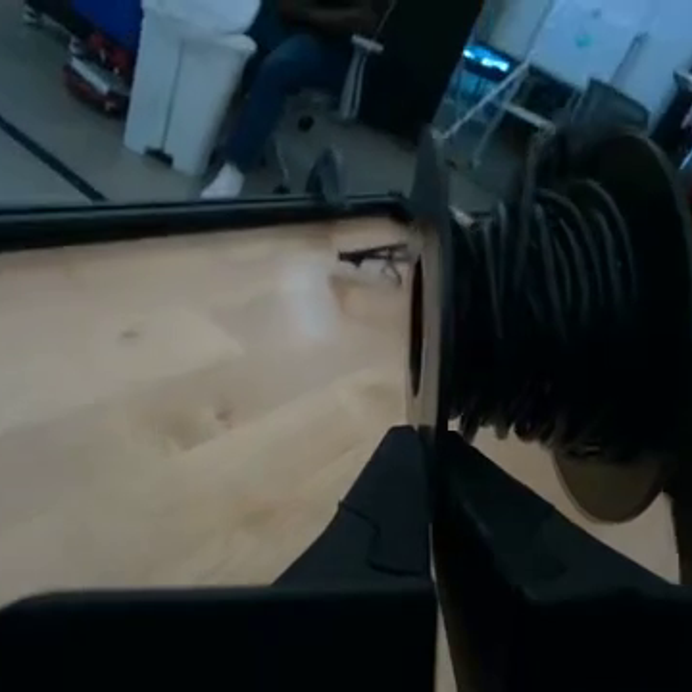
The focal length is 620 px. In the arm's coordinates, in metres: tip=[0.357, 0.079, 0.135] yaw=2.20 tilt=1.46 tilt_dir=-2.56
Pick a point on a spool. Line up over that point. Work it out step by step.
Spool: pixel (556, 318)
Where the gripper would land: below the image
Gap right in the image ≈ 0.010 m
Gap up in the image ≈ 0.012 m
Image right, in the arm's axes = (cos(yaw), sin(yaw)) = (cos(2.20), sin(2.20)) = (-0.589, 0.808)
Image up, in the arm's axes = (-sin(yaw), cos(yaw)) = (-0.808, -0.589)
Move = gap right · image right + gap up · image up = 0.010 · (-0.589, 0.808) + 0.012 · (-0.808, -0.589) = (-0.016, 0.001) m
Goal = tip + move = (0.357, 0.079) + (-0.016, 0.001) = (0.341, 0.080) m
Distance to move = √((-0.016)² + 0.001²) = 0.016 m
Lined up before the move (within 0.02 m)? 0.016 < 0.02, so yes
